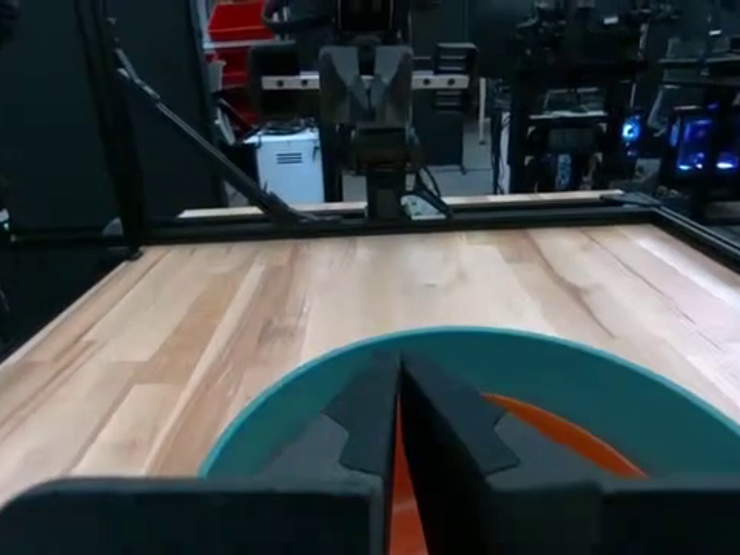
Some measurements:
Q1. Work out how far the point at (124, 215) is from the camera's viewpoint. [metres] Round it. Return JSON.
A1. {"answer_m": 0.68}

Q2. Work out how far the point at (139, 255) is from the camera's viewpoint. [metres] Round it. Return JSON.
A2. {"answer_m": 0.67}

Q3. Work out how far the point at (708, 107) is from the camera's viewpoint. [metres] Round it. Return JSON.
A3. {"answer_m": 3.35}

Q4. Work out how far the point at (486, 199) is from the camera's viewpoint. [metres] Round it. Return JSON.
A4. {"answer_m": 0.84}

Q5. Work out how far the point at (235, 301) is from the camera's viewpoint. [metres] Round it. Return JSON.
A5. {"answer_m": 0.53}

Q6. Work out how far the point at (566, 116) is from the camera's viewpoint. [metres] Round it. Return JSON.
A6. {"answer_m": 2.48}

